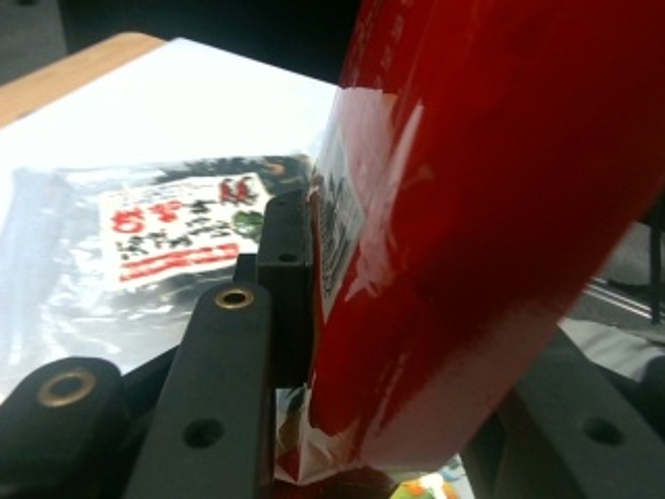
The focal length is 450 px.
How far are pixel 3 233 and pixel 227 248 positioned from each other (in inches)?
6.69

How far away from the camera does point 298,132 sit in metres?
0.480

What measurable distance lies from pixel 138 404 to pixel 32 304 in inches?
10.61

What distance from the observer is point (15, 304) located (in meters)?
0.279

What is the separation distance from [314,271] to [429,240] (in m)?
0.043

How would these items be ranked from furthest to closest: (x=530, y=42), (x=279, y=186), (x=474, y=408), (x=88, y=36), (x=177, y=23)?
(x=88, y=36), (x=177, y=23), (x=279, y=186), (x=474, y=408), (x=530, y=42)

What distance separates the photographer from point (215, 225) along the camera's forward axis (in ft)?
1.034

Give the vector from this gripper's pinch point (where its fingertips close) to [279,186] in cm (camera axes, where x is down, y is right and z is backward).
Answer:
(-4.6, -4.3, -25.3)

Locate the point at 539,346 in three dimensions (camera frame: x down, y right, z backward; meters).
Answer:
(0.012, 0.025, -0.055)

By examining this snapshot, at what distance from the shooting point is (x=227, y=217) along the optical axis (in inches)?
12.68

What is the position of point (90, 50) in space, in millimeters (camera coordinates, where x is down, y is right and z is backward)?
(-258, -314, -569)

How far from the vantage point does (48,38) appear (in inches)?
74.93

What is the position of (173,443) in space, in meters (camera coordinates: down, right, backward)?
(0.022, -0.018, -0.050)

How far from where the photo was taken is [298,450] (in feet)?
0.255

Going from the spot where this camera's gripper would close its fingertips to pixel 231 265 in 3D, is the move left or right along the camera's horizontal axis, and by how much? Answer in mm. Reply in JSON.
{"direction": "left", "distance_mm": 67}

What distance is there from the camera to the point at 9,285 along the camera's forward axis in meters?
0.288

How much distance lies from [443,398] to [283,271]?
3.6 cm

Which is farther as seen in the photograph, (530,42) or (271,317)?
(271,317)

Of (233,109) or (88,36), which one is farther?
(88,36)

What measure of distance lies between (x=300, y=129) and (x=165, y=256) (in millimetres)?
245

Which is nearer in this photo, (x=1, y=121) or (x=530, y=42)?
(x=530, y=42)

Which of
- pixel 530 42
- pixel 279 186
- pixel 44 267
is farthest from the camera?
pixel 279 186

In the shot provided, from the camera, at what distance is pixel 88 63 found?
1.773 feet

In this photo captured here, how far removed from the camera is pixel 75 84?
50.2 cm

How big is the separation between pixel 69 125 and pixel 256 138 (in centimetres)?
18.0

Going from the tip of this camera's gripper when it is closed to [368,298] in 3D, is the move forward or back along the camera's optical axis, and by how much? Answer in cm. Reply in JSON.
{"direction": "back", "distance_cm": 5.3}

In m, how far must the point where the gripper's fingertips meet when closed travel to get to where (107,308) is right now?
0.215
